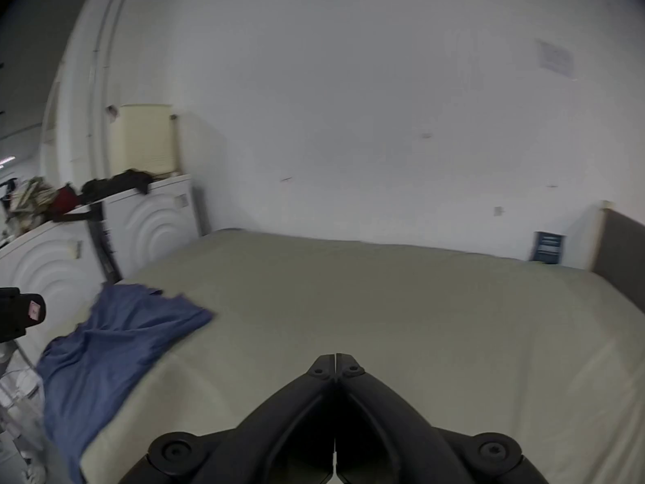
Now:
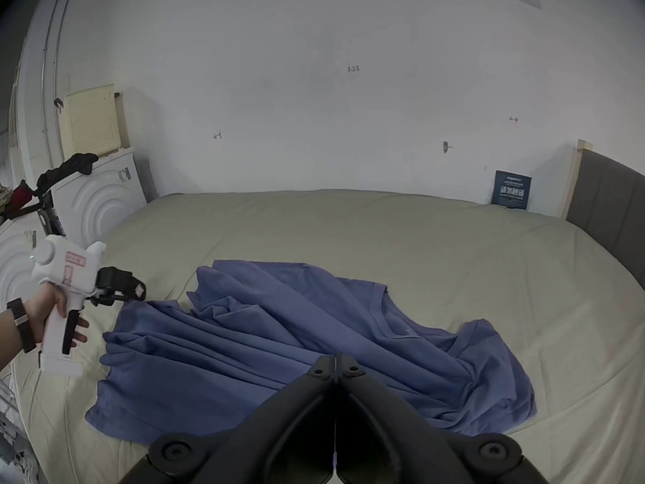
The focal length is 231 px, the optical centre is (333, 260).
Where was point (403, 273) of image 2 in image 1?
[488, 325]
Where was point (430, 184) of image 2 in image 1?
[482, 242]
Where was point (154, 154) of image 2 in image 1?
[212, 184]
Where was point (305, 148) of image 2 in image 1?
[375, 203]
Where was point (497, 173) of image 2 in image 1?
[537, 233]
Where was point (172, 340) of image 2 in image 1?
hidden
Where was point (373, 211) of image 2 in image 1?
[445, 270]
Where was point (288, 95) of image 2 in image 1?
[364, 152]
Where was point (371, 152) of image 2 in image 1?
[435, 212]
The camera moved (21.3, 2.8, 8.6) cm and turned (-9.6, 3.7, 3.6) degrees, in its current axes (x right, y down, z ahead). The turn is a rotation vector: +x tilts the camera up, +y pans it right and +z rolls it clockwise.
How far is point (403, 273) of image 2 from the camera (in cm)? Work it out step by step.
Match in image 1: (488, 325)
Lens distortion: too large to triangulate
Depth ≈ 40.8 cm
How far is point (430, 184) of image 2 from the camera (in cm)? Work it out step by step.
Match in image 1: (482, 242)
Lens distortion: too large to triangulate
Depth ≈ 81.3 cm
